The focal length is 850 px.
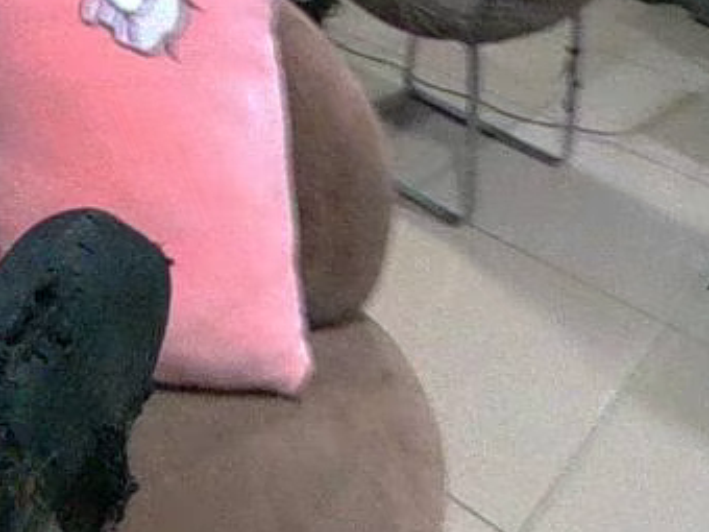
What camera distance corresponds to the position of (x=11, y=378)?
0.230ft

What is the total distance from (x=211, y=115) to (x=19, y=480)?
21.75 inches

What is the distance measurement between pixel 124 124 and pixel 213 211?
3.46 inches

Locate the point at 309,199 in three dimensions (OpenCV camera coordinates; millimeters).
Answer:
(-37, -56, 711)

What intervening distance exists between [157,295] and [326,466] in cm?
57.7

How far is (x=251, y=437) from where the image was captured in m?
0.664

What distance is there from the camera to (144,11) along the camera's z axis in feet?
1.939

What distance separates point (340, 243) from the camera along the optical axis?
0.734m

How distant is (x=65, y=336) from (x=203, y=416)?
61.2 centimetres

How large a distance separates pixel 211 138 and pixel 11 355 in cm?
54.4

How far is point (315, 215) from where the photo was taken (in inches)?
28.21

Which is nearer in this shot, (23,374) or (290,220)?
(23,374)

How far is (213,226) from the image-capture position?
2.027 ft

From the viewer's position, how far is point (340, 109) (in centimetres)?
71.8

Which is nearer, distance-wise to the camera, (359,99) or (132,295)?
(132,295)

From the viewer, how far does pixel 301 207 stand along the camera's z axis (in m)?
0.711

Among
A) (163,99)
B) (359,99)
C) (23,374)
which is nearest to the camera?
(23,374)

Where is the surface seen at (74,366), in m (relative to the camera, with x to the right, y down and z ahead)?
(-0.024, 0.009, 0.075)

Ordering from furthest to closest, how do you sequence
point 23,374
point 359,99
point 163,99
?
point 359,99, point 163,99, point 23,374

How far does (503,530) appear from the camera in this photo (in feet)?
3.570

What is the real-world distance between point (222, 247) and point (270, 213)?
0.042m

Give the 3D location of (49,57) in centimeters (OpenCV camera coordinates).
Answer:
(-21.8, -14.9, 60.2)
